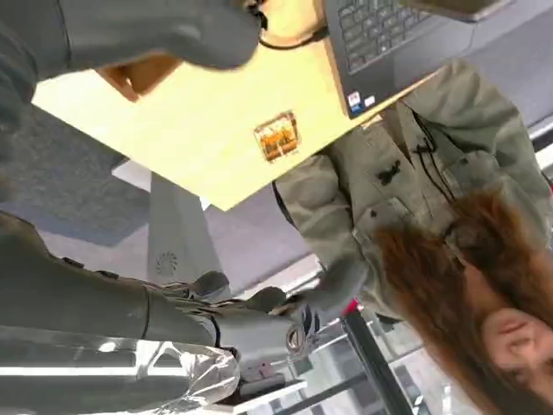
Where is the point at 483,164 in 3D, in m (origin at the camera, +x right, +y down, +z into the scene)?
(0.450, -0.093, 0.823)

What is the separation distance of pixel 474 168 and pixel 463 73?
8.54 inches

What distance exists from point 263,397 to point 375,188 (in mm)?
672

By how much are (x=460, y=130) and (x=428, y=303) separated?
42.4cm

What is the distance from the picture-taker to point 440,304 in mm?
716

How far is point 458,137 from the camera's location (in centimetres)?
88.3

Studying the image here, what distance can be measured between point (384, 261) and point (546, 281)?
0.920 feet

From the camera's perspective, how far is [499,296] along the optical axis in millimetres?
694

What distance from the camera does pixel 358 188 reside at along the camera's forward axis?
861 mm

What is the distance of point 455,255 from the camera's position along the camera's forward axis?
30.07 inches

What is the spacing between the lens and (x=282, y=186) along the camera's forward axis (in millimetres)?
937

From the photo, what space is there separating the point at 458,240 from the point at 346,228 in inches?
9.46

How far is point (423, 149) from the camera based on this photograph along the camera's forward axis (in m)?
0.85

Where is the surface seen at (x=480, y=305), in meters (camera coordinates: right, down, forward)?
(0.375, 0.180, 0.692)

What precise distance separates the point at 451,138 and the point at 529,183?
7.42 inches

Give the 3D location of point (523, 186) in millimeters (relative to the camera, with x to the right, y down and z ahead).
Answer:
(528, -45, 810)

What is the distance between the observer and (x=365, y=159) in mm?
851

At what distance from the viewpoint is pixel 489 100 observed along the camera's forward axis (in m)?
0.86
